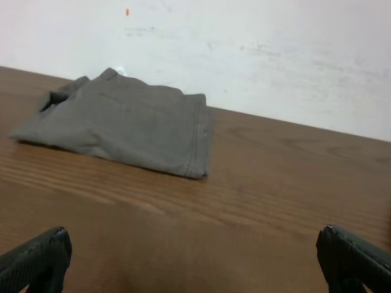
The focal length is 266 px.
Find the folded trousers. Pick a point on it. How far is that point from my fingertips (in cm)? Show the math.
Where the fingertips would meet: at (192, 241), depth: about 9.5 cm
Folded trousers: at (123, 122), depth: about 42.5 cm
Forward = object depth - fingertip depth = 42.5 - 9.5 = 33.0 cm
Right of the fingertips: about -11.3 cm
Down from the fingertips: about -7.3 cm
Total distance = sqrt(forward^2 + right^2 + down^2) = sqrt(33.0^2 + (-11.3)^2 + (-7.3)^2) = 35.6 cm
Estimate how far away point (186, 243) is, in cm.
29.1
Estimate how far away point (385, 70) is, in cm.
53.5
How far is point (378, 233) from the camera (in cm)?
35.2
